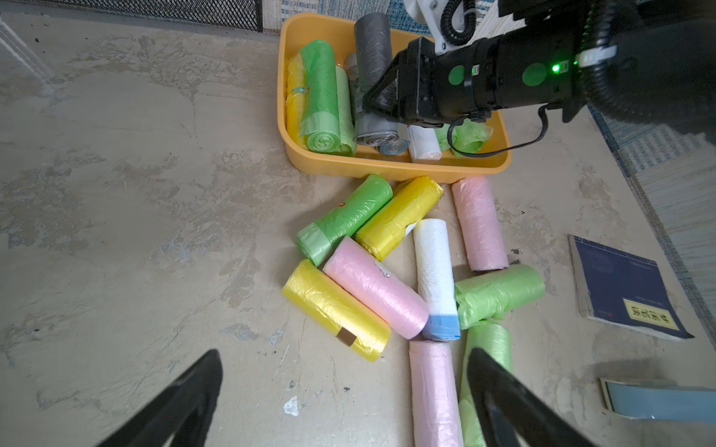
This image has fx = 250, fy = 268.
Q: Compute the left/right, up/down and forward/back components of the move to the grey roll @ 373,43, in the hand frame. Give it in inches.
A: right: 1.4 / up: 5.2 / forward: 13.0
